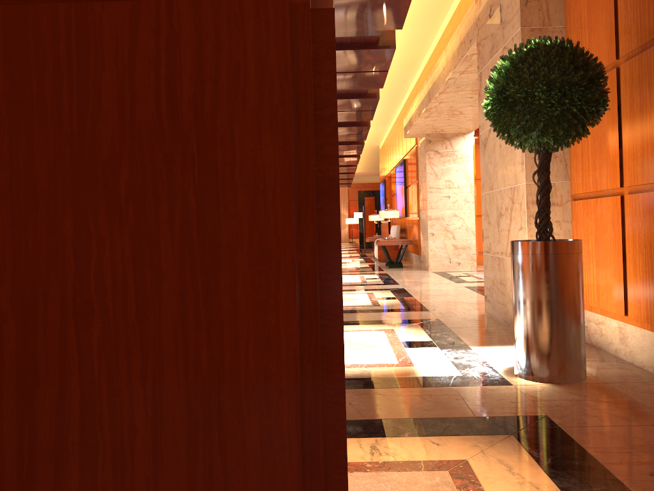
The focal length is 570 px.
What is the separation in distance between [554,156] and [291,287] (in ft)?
13.8

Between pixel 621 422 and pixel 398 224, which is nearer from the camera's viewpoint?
pixel 621 422

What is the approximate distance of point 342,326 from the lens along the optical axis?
60cm

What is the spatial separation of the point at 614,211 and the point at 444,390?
164 cm

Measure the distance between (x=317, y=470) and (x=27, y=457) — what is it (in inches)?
11.5

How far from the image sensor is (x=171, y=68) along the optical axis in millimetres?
570

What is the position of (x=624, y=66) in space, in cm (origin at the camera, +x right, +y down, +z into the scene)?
(181, -95, 343)

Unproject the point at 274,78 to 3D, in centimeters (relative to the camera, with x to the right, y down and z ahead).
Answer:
(-5, -14, 57)

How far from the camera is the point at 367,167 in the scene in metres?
31.0

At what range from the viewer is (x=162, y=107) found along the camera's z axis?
0.57 m

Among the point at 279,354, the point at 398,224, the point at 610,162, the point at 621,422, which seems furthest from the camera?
the point at 398,224

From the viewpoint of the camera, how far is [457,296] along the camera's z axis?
7019 mm

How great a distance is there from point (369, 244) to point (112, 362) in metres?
23.9

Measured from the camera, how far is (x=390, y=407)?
278 cm

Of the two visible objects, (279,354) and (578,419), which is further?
(578,419)

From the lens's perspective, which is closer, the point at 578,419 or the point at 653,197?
the point at 578,419

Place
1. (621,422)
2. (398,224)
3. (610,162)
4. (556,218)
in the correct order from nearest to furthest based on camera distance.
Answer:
(621,422), (610,162), (556,218), (398,224)

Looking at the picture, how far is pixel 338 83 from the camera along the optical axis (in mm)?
9337

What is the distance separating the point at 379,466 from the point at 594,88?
7.36 ft

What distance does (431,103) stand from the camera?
8.57m

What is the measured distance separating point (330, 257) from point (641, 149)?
326 centimetres

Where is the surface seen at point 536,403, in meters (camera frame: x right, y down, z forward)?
(1.03, 0.89, 2.78)

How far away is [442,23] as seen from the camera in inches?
362
